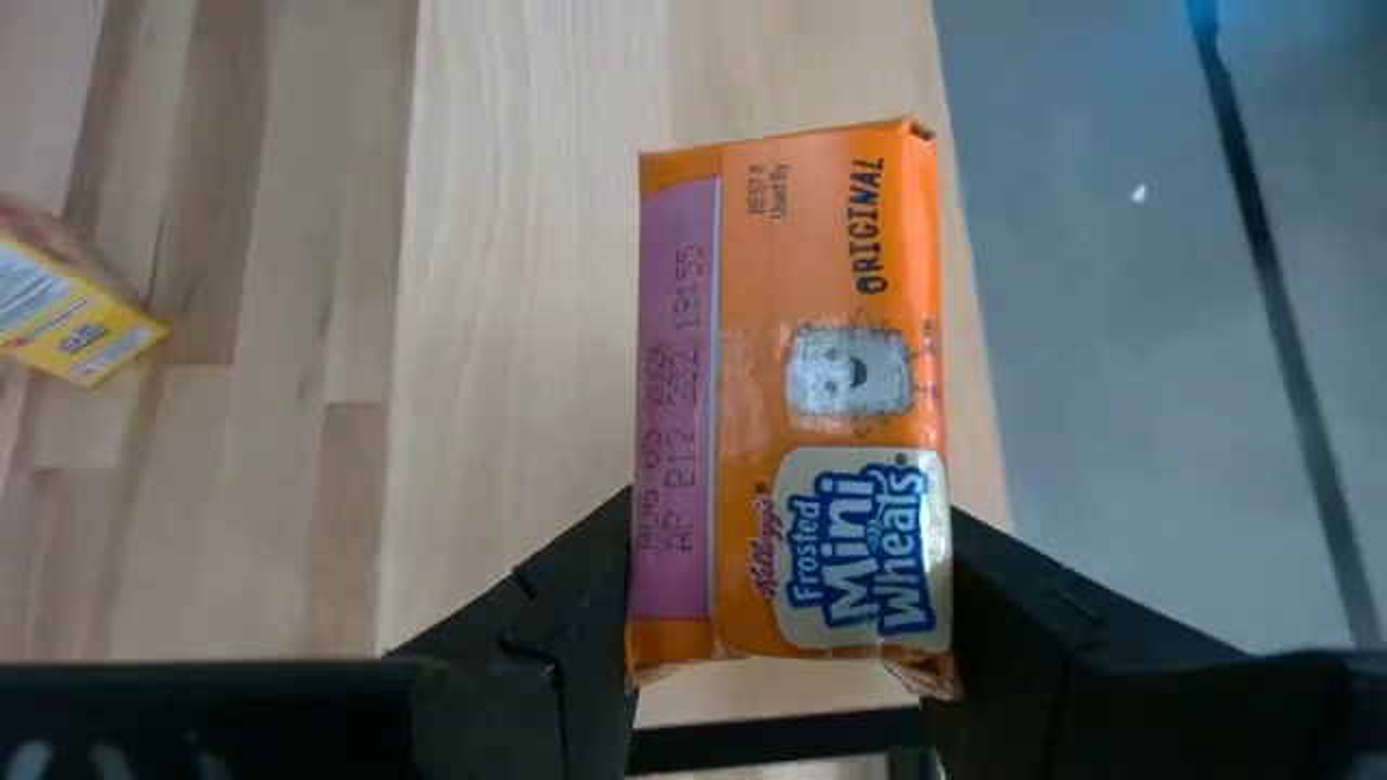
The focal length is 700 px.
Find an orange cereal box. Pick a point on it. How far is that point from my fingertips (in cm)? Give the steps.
Where the fingertips would meet: at (774, 511), depth ≈ 10.9 cm
Orange cereal box: at (792, 499), depth ≈ 8.1 cm
Forward = object depth - fingertip depth = 8.1 - 10.9 = -2.8 cm
Right of the fingertips ≈ -0.1 cm
Down from the fingertips ≈ -0.6 cm
Distance = √(forward² + right² + down²) = √((-2.8)² + (-0.1)² + (-0.6)²) = 2.9 cm
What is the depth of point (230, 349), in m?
0.348
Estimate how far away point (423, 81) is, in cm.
23.9
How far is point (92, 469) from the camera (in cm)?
32.5
